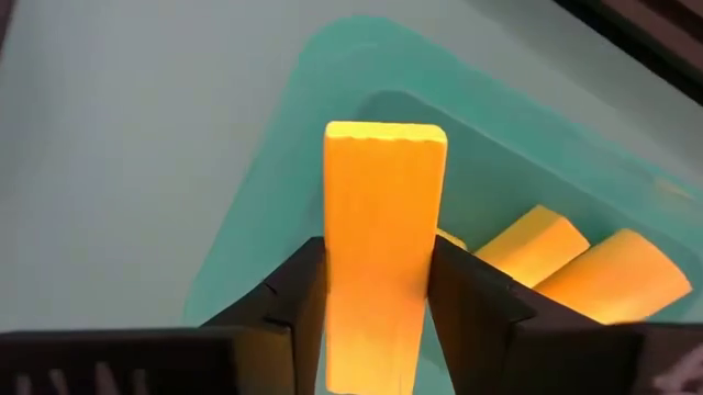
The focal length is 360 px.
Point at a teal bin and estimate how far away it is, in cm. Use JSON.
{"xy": [375, 75], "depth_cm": 16.8}
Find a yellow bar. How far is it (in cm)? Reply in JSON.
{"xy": [540, 243], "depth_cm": 13.8}
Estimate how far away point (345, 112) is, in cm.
17.3
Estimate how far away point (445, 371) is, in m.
0.182
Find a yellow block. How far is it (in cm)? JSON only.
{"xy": [385, 157], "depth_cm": 8.6}
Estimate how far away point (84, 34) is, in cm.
19.6
